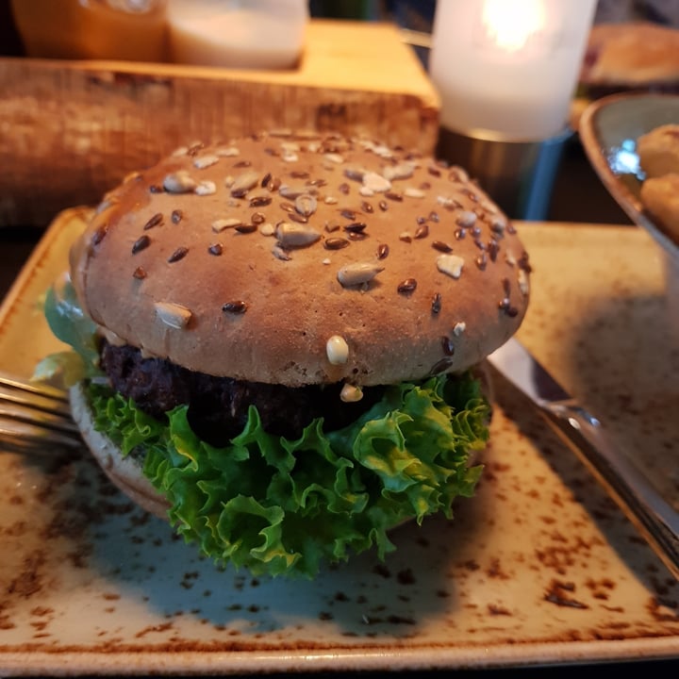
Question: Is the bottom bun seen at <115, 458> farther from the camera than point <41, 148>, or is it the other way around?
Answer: point <41, 148>

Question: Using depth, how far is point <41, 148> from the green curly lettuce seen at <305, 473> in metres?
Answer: 0.219 meters

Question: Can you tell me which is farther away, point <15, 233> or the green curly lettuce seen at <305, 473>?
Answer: point <15, 233>

